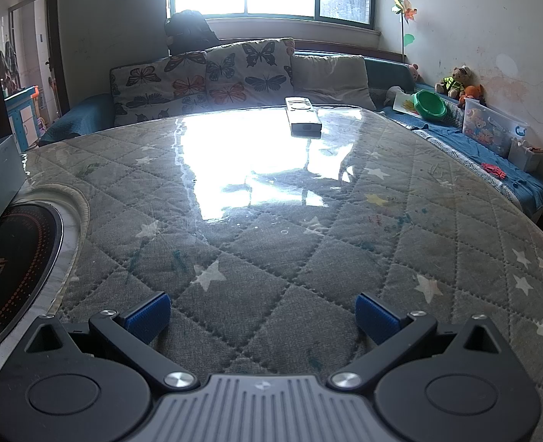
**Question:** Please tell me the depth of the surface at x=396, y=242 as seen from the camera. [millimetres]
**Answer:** It's about 201 millimetres away.

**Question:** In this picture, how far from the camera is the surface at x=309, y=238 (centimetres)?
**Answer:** That's 20.4 centimetres.

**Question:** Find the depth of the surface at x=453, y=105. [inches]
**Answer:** It's 62.2 inches away.

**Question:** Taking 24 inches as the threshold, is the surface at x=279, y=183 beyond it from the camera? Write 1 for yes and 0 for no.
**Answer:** 0

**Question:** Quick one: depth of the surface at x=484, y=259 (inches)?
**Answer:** Roughly 7.2 inches.

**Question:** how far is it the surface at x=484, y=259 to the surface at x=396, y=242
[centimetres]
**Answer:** That's roughly 8.3 centimetres.

